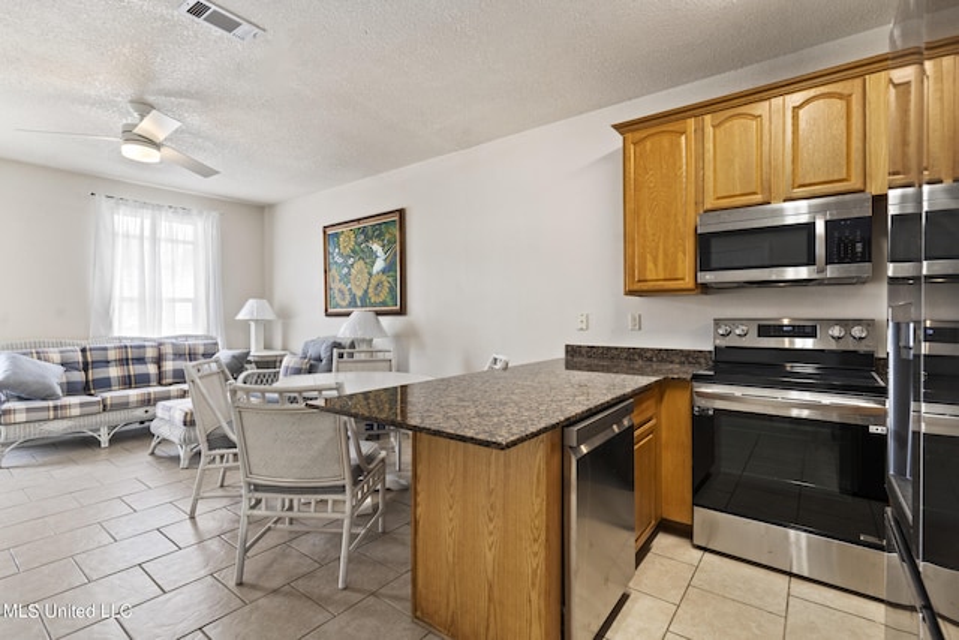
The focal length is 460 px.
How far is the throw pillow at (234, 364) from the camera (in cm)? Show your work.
Opposite edges: (214, 356), (249, 355)
True size ≈ 36.3 cm
Size in the image = sqrt((249 - 214)^2 + (356 - 355)^2) = 35 px
Distance = focal length * true size / size in the image = 460 * 36.3 / 35 = 477.1 cm
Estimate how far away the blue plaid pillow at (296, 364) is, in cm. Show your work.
Opposite edges: (280, 366), (310, 366)
True size ≈ 29.0 cm
Size in the image = 310 - 280 = 30 px
Distance = focal length * true size / size in the image = 460 * 29.0 / 30 = 444.7 cm
